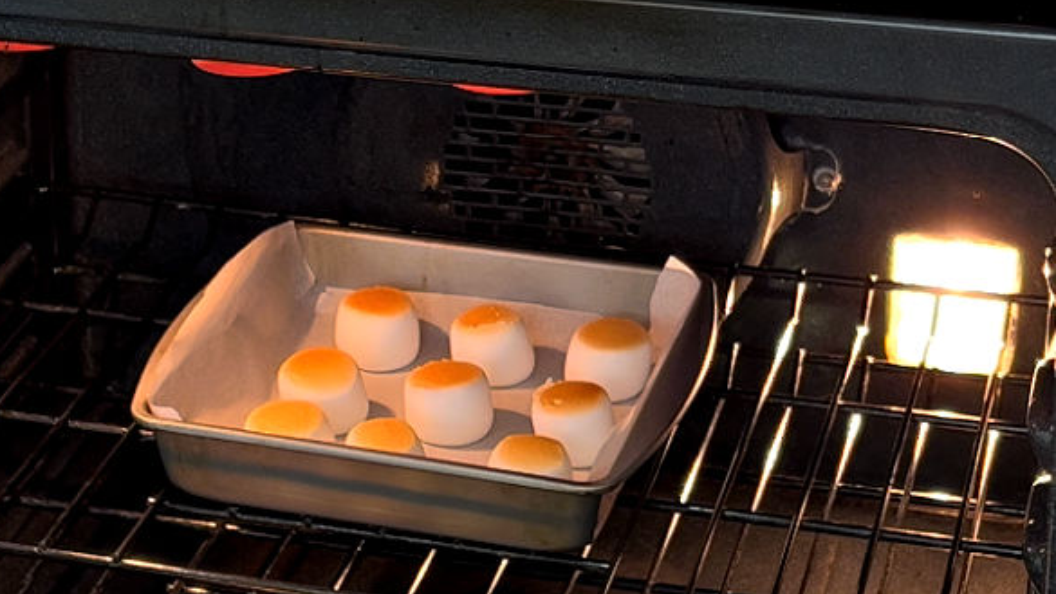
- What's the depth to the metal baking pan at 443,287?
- 153 cm
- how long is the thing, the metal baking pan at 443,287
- 25 cm
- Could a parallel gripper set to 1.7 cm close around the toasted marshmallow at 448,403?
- No
